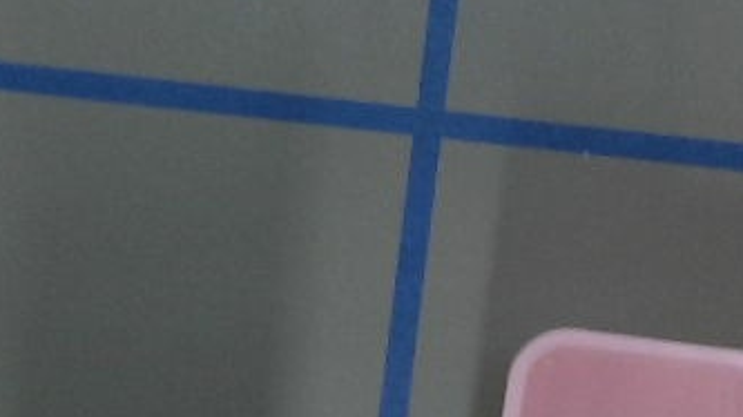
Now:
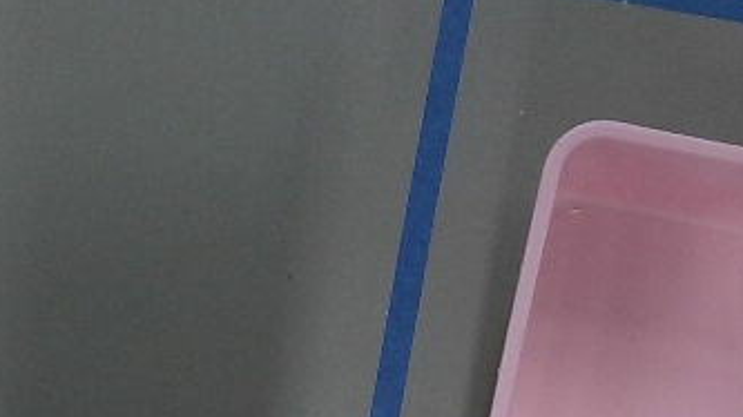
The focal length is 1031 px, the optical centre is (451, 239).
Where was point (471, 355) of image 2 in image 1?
out of view
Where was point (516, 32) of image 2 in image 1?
[481, 190]
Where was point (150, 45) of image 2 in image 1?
[127, 226]
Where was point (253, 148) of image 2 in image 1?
[233, 319]
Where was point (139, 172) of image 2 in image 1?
[124, 350]
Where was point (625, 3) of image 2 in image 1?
[586, 155]
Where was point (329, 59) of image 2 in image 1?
[301, 228]
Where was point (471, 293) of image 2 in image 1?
out of view
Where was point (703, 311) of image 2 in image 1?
out of view
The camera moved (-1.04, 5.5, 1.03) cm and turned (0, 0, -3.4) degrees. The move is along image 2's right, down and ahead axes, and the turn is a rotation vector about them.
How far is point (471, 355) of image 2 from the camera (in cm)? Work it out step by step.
Match in image 1: out of view, so can't triangulate
Depth by eye ≈ 35.4 cm
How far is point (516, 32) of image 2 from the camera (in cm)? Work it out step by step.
Match in image 1: (481, 190)
Lens distortion: small
Without the rotation = (481, 190) rotated by (0, 0, 3.4) degrees = (484, 192)
Parallax in y = 192 - 32 = 160 px
Pixels from centre = 192 - 239 = -47 px
Depth = (focal length · move down - pixels from centre · move ahead) / parallax = (1031 · 5.5 - (-47) · 1.03) / 160 = (5670.5 - (-48.41)) / 160 = 5718.91 / 160 = 35.7 cm
